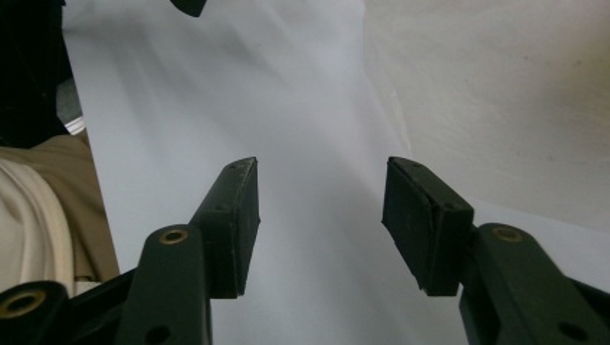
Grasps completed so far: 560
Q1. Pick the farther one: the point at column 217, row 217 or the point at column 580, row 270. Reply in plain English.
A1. Out of the point at column 217, row 217 and the point at column 580, row 270, the one further from the camera is the point at column 580, row 270.

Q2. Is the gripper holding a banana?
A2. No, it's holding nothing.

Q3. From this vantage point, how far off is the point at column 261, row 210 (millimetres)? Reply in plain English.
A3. The depth of the point at column 261, row 210 is 178 millimeters.

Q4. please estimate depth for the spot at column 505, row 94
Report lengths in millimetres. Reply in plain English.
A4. The spot at column 505, row 94 is at a depth of 189 millimeters.

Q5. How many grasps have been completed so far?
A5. So far, 560 grasps have been completed.

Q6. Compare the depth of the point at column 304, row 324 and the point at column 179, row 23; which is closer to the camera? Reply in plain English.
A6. Looking at the point at column 304, row 324 and the point at column 179, row 23, the camera sits closer to the point at column 304, row 324.

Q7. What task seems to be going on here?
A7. The open gripper seems to be hovering over a white surface, but the exact task isn't clear.

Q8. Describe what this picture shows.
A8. Two dark gripper jaws are open above a plain white surface, with a pale, off-white item at the upper right and tan, cream and black cloth-like material along the left edge.

